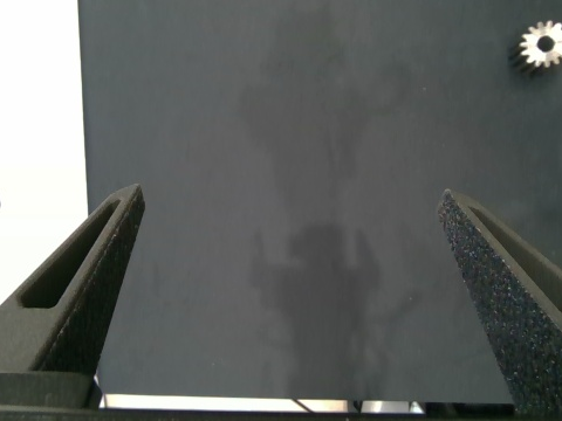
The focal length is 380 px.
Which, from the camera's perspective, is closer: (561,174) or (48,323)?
(48,323)

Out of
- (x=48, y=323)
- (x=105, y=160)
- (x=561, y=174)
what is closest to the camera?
(x=48, y=323)

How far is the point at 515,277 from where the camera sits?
0.089 meters

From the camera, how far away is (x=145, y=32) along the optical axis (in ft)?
1.400

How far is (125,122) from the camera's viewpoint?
429mm

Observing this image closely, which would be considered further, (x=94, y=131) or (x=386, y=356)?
(x=94, y=131)

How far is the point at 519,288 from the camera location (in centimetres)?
8.8

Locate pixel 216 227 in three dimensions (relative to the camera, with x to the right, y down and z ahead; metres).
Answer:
(-0.073, 0.019, 0.419)

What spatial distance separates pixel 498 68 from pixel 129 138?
1.310 feet

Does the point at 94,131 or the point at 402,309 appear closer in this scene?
the point at 402,309

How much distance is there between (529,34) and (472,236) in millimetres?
357

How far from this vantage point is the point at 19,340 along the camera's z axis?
6.7 centimetres

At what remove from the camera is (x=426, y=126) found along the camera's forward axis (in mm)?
398

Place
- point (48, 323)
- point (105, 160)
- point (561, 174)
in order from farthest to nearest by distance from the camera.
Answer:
point (105, 160)
point (561, 174)
point (48, 323)

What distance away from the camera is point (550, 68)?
0.387m

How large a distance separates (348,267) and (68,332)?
353 mm

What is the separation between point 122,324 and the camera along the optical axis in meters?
0.429

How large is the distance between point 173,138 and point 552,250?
0.408 m

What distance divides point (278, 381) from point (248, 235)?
6.36 inches

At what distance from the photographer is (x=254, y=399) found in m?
0.413

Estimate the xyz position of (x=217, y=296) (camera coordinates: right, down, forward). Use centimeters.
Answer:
(-7.1, 9.6, 41.9)

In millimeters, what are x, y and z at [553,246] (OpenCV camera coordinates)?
(267, 35, 385)

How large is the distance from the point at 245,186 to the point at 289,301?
0.437ft
